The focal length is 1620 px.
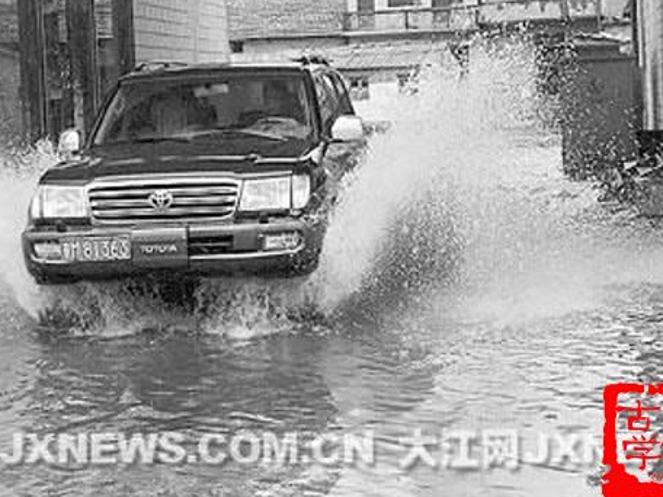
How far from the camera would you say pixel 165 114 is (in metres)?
11.5

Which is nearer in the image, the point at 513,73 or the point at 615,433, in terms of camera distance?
the point at 615,433

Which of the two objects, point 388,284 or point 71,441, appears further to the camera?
point 388,284

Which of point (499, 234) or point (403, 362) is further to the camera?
point (499, 234)

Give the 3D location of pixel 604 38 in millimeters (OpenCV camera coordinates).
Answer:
(4269, -3290, 25485)

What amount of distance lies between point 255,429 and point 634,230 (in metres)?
9.36

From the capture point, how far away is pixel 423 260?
40.7ft

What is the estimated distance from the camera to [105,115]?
38.1 ft

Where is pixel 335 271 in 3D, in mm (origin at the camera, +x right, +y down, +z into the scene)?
(23, 145, 10431)

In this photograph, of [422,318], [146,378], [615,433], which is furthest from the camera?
[422,318]

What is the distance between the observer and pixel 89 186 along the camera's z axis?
399 inches

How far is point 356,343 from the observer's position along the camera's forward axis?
9.54m

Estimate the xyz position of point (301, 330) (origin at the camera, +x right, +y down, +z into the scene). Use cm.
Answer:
(-19, 51, 1008)

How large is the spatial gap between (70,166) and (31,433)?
3.56m

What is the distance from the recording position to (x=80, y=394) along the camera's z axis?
26.9 ft

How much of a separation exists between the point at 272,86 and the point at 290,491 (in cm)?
590

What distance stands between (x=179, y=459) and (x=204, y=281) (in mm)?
3675

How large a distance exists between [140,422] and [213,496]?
1.57m

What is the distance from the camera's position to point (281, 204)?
9966 mm

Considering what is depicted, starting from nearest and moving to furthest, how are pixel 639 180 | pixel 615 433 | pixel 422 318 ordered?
pixel 615 433 → pixel 422 318 → pixel 639 180

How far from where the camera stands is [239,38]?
7034 cm

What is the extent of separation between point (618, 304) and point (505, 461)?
4.65 m

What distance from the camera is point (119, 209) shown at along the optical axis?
10.1 metres
